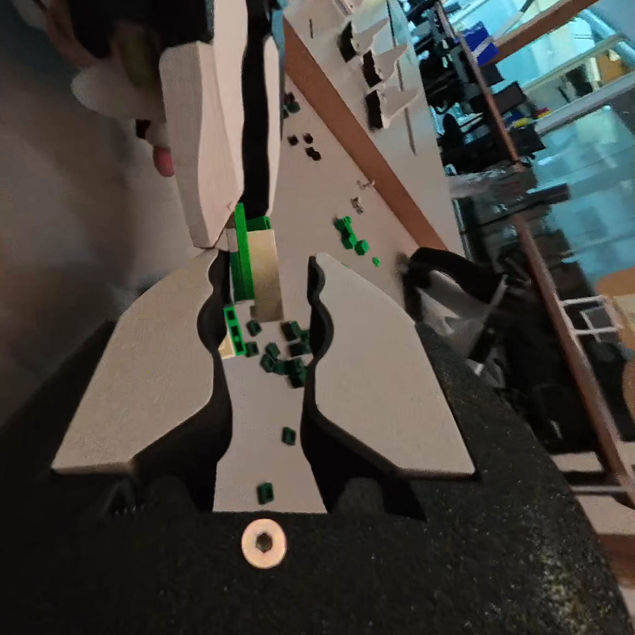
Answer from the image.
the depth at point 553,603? About 5.6 cm
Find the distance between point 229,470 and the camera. About 17.8 cm
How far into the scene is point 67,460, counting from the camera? About 6.0 cm
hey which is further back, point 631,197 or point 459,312 Point 631,197
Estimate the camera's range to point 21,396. About 11.4 cm
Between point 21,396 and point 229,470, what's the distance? About 9.5 cm
